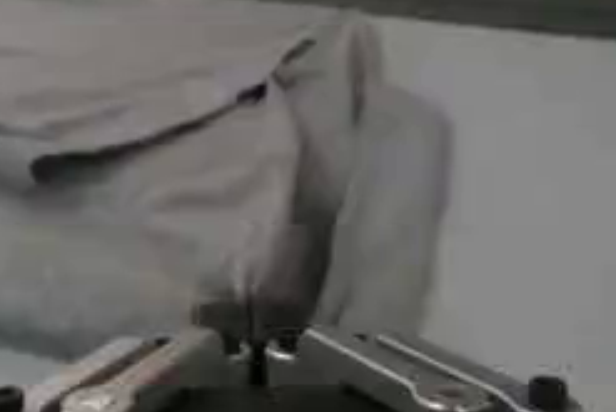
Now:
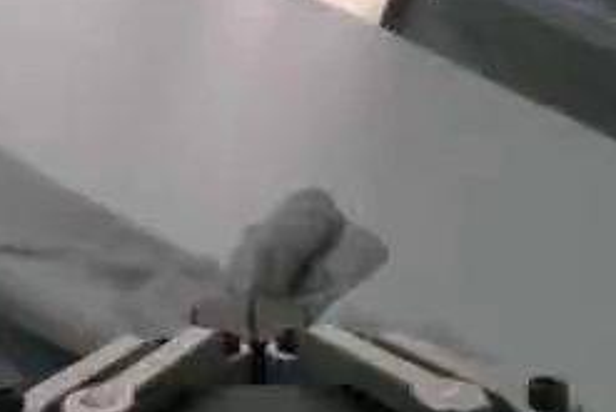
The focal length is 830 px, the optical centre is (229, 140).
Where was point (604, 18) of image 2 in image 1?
out of view
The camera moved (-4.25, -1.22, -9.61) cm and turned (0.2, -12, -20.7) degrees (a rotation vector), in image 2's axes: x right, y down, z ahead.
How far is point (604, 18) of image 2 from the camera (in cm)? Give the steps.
In image 1: out of view, so can't triangulate
Depth ≈ 103.0 cm
